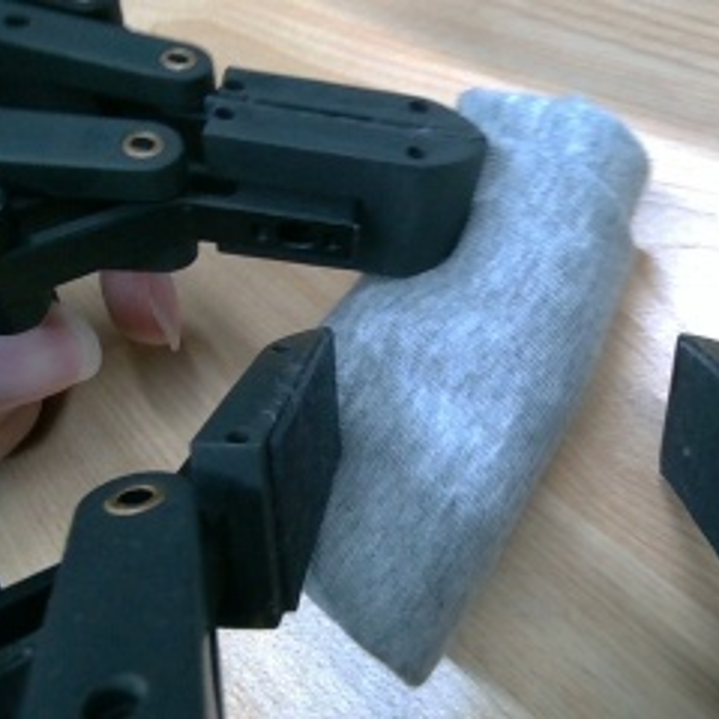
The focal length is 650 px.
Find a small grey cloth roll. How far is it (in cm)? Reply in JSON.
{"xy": [468, 340], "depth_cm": 8.8}
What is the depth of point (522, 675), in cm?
10.1
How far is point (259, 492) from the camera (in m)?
0.06
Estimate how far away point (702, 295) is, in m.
0.12
